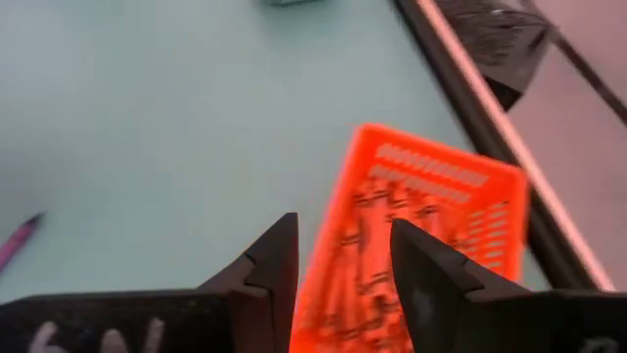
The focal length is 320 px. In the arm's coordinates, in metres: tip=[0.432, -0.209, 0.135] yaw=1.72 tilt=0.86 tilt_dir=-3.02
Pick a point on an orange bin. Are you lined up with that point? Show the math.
Orange bin: at (477, 185)
Going straight down, the gripper lands at: (328, 291)
Offset right in the image ~ 0.107 m
Offset up in the image ~ 0.069 m
Image right, in the arm's axes = (cos(yaw), sin(yaw)) = (cos(1.72), sin(1.72)) = (-0.149, 0.989)
Image up, in the arm's axes = (-sin(yaw), cos(yaw)) = (-0.989, -0.149)
Move = offset right * image right + offset up * image up = 0.107 * (-0.149, 0.989) + 0.069 * (-0.989, -0.149) = (-0.084, 0.096) m
Target = tip + move = (0.432, -0.209) + (-0.084, 0.096) = (0.348, -0.113) m
Length of the move = sqrt((-0.084)**2 + 0.096**2) = 0.128 m
Lined up (within 0.02 m)? 0.128 >= 0.02, so no
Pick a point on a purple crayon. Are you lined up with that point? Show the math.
Purple crayon: at (21, 235)
Going straight down, the gripper lands at: (328, 291)
Offset right in the image ~ -0.228 m
Offset up in the image ~ 0.037 m
Image right, in the arm's axes = (cos(yaw), sin(yaw)) = (cos(1.72), sin(1.72)) = (-0.149, 0.989)
Image up, in the arm's axes = (-sin(yaw), cos(yaw)) = (-0.989, -0.149)
Move = offset right * image right + offset up * image up = -0.228 * (-0.149, 0.989) + 0.037 * (-0.989, -0.149) = (-0.003, -0.231) m
Target = tip + move = (0.432, -0.209) + (-0.003, -0.231) = (0.429, -0.440) m
Length of the move = sqrt((-0.003)**2 + (-0.231)**2) = 0.231 m
Lined up (within 0.02 m)? 0.231 >= 0.02, so no
